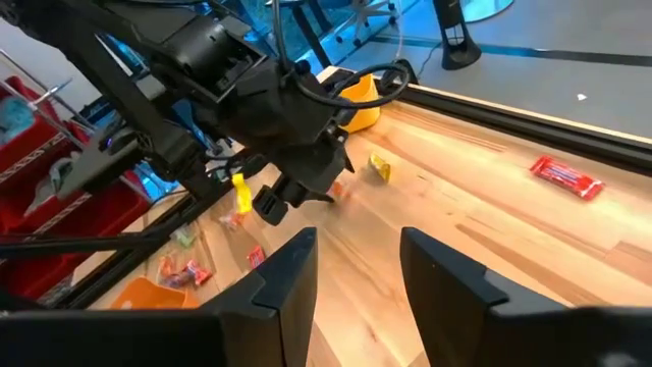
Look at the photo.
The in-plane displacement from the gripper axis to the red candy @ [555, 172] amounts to 8in to the right and 2in down.
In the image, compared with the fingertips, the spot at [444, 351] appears lower.
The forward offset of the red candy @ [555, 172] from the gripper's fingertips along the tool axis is 9in.
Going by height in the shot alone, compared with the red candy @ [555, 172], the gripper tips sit lower.
